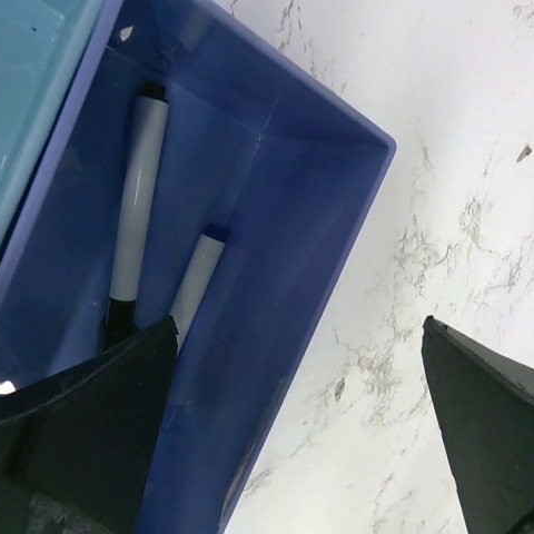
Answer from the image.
the blue bin located at <268, 158> L/R:
left
axial distance tip to the blue bin located at <268, 158>:
5.5 cm
